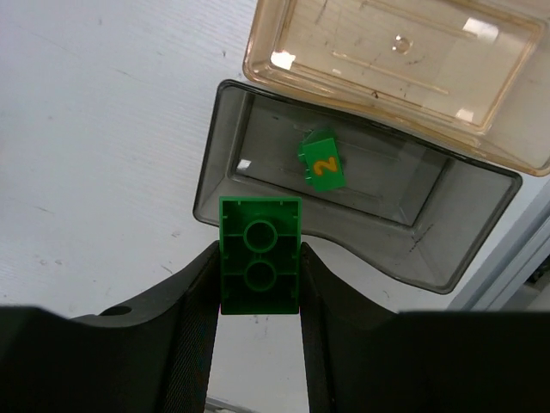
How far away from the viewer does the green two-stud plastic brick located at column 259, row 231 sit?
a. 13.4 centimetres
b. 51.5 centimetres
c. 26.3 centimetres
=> a.
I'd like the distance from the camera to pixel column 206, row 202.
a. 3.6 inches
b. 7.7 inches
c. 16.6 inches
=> b.
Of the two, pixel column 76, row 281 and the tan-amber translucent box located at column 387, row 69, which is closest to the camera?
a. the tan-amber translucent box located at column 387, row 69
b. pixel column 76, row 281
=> a.
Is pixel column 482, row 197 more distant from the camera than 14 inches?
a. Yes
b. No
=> b.
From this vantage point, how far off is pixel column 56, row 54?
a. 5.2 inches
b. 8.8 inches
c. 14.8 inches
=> b.
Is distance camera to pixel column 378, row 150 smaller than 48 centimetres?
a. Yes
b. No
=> a.
